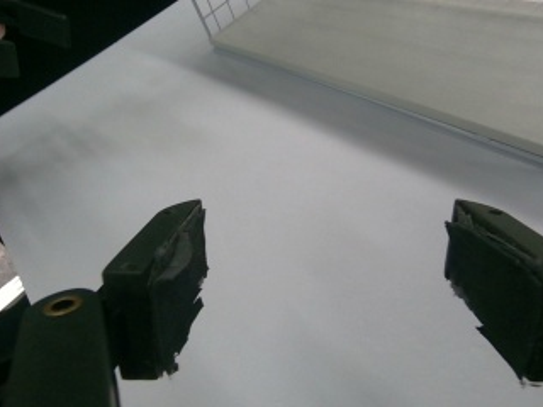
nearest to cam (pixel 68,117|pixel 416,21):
pixel 416,21
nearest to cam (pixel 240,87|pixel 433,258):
pixel 433,258
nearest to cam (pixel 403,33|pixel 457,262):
pixel 457,262
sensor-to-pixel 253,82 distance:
381 millimetres
